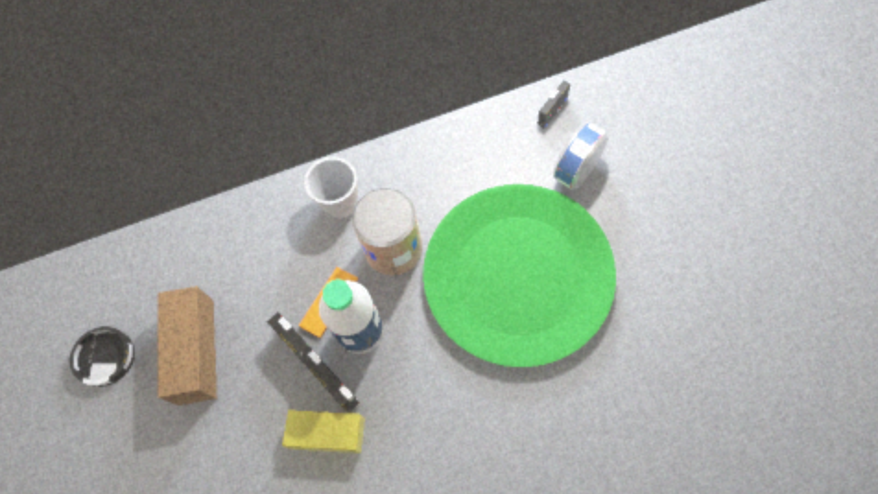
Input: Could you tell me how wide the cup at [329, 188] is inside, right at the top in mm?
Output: Approx. 58 mm.
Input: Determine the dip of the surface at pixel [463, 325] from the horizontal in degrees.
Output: Approx. 22°.
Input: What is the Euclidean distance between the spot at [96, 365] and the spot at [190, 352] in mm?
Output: Approx. 143 mm.
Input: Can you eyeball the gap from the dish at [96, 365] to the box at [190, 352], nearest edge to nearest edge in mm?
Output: Approx. 50 mm.
